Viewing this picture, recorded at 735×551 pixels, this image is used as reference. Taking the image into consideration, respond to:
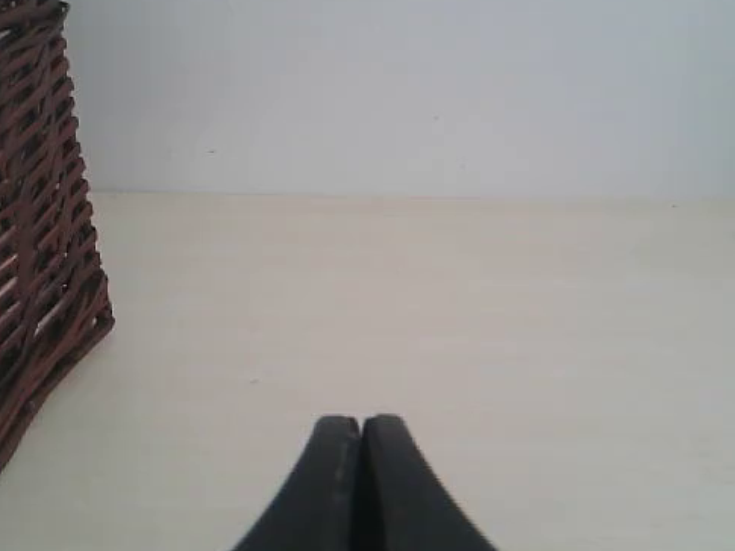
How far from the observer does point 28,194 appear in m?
0.39

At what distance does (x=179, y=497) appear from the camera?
36.6cm

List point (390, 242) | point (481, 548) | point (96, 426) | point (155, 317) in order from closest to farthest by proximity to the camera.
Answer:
point (481, 548) → point (96, 426) → point (155, 317) → point (390, 242)

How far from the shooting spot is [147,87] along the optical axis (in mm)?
655

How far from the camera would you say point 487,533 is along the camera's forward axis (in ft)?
1.16

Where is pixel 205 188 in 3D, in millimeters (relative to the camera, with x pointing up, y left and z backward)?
(83, 154, -707)

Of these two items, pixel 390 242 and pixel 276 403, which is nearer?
pixel 276 403

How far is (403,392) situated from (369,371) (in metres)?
0.03

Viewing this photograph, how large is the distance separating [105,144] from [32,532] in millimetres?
421

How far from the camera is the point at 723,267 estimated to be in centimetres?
60.4

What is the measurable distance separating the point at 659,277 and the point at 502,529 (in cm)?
30.2

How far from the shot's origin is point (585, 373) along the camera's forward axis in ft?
1.54

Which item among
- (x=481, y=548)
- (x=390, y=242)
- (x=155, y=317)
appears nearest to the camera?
(x=481, y=548)

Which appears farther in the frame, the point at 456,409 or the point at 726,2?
the point at 726,2

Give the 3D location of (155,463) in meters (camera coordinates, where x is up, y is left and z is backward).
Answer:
(-0.096, 0.109, -0.384)

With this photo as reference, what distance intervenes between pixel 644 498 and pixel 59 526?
11.08 inches

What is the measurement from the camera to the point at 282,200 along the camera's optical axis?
68.7cm

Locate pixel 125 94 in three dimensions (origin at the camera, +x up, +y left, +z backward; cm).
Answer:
(16.0, 21.5, -65.9)

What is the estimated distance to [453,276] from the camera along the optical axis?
57.3 centimetres

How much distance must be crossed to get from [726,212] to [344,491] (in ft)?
2.31

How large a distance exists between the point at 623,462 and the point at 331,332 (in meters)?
0.20

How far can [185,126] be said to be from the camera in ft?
2.22
